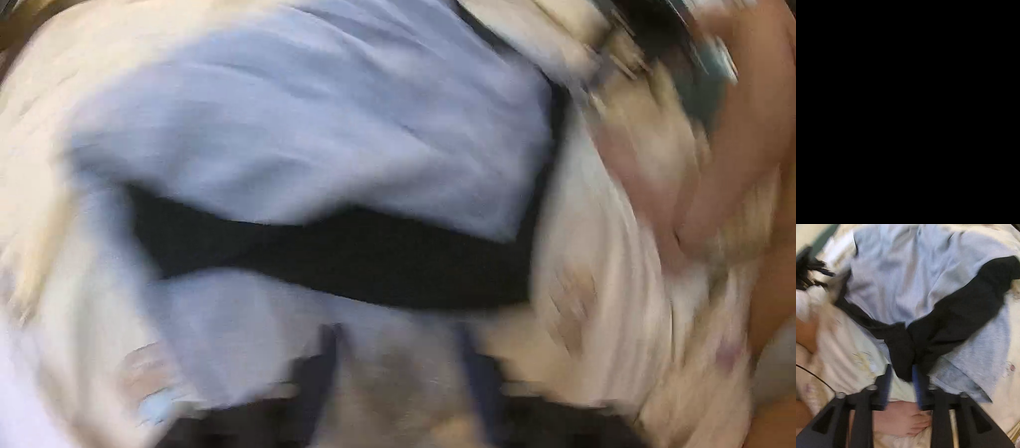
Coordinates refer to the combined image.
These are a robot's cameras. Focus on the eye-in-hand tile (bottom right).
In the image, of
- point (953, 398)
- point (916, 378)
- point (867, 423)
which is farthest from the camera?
point (916, 378)

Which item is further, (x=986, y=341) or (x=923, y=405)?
(x=986, y=341)

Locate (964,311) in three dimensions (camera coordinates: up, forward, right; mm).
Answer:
(29, 111, 66)

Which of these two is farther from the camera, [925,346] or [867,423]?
[925,346]

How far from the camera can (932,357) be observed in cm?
12.0

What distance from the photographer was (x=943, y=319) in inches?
4.60

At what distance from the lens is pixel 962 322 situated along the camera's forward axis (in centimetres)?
11.0

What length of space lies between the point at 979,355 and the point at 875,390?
0.119m

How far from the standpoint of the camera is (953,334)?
0.113m

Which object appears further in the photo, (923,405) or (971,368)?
(971,368)

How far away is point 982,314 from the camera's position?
107mm

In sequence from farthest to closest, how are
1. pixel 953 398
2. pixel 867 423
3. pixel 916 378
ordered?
pixel 916 378 → pixel 953 398 → pixel 867 423

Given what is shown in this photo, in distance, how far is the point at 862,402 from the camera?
5.9cm

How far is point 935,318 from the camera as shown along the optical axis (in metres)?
0.118

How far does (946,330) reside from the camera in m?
0.114

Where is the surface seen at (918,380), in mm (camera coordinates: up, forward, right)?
(-39, 89, 10)

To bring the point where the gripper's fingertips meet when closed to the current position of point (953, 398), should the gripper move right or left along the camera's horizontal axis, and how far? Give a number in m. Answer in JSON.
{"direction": "right", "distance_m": 0.044}

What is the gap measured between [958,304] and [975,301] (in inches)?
1.03

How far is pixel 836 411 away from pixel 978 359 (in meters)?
0.150

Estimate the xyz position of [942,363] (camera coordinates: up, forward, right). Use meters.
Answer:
(-0.032, 0.121, 0.042)

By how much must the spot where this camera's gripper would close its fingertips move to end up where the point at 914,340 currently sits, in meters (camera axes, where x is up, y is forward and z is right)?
(0.035, -0.006, 0.016)

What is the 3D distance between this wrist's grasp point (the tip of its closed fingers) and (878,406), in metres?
0.067

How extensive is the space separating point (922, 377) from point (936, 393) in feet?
0.080

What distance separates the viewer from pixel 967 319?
0.358ft

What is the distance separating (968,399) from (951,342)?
2.62 inches
